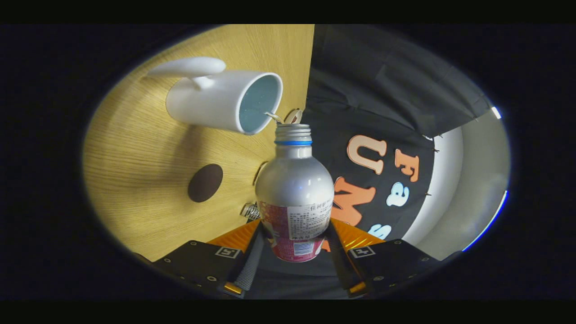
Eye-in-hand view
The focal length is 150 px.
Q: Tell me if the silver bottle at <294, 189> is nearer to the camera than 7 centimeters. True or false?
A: False.
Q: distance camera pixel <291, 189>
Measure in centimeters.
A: About 9.2 centimeters from the camera.
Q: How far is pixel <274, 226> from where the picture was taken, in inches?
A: It's about 4.1 inches away.
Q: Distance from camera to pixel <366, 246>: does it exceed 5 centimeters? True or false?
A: True.
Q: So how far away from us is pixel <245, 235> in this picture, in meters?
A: 0.099 meters.
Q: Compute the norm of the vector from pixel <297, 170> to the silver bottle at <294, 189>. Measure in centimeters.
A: Just about 1.4 centimeters.
